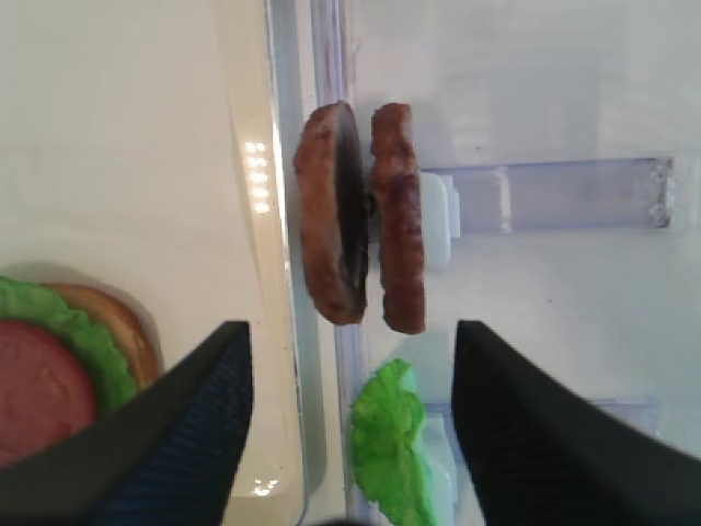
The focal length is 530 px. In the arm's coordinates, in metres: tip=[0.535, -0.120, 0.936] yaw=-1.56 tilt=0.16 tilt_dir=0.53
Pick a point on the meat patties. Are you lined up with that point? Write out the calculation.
Meat patties: pixel (362, 219)
Spot straight below the gripper: (368, 262)
Offset right in the picture ≈ -0.003 m
Offset up in the picture ≈ 0.014 m
Picture right, in the arm's axes = (cos(yaw), sin(yaw)) = (cos(-1.56), sin(-1.56)) = (0.011, -1.000)
Picture up, in the arm's axes = (-sin(yaw), cos(yaw)) = (1.000, 0.011)
Move = offset right * picture right + offset up * picture up = -0.003 * (0.011, -1.000) + 0.014 * (1.000, 0.011) = (0.014, 0.003) m
New position = tip + move = (0.535, -0.120) + (0.014, 0.003) = (0.549, -0.117) m
Distance to move = sqrt(0.014^2 + 0.003^2) = 0.014 m
Lined up (within 0.02 m)? 0.014 < 0.02, so yes
